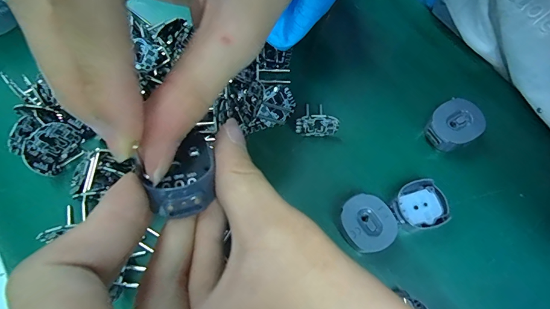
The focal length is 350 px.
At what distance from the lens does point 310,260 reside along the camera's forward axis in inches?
3.33

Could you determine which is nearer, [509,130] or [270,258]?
[270,258]

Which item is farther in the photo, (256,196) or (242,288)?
(256,196)

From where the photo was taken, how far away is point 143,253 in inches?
7.19

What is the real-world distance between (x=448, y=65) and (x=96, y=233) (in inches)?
8.51

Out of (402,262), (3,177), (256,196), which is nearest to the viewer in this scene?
(256,196)

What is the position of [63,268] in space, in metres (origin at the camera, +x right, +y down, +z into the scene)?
(-0.046, 0.025, 0.075)

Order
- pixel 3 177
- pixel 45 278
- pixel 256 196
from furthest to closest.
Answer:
pixel 3 177 > pixel 256 196 > pixel 45 278

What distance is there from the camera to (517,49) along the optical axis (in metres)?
0.190

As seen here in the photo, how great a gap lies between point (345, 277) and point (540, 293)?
0.496 feet

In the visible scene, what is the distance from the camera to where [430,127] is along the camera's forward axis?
0.192 meters

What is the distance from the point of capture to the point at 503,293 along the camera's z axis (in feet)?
0.569

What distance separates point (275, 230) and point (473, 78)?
183 millimetres

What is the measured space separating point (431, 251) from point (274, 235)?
12.6 cm

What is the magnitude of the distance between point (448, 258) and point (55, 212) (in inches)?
8.42

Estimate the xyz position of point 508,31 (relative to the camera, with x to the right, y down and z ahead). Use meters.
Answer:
(0.127, -0.067, 0.188)

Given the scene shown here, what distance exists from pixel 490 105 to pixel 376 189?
0.085 metres

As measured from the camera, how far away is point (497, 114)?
202 mm

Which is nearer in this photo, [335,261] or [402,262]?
[335,261]

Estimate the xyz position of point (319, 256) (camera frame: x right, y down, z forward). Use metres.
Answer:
(0.011, 0.025, 0.086)

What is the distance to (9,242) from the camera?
186mm

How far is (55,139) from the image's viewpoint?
0.187m

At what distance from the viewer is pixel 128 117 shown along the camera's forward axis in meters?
0.088
